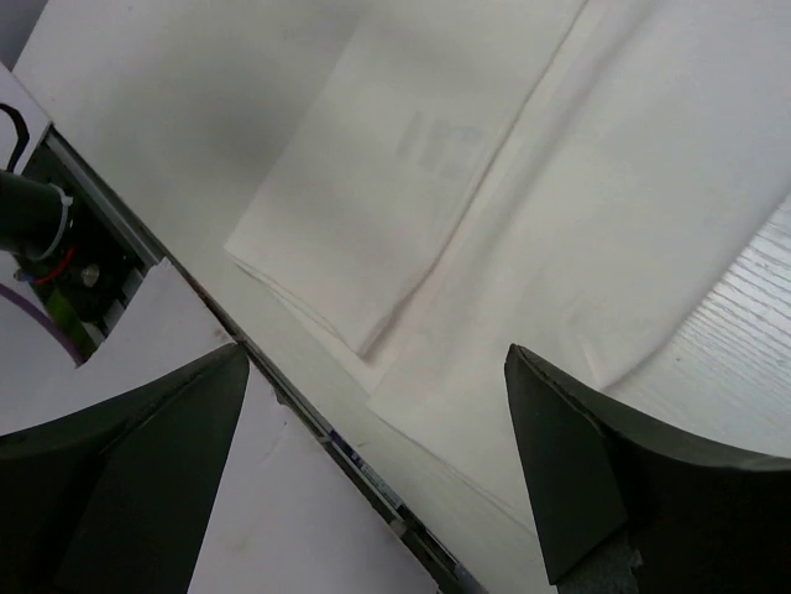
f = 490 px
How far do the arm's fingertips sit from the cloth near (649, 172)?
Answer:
15.2cm
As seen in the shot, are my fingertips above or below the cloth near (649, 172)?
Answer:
below
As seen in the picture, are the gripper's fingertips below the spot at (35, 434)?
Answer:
no
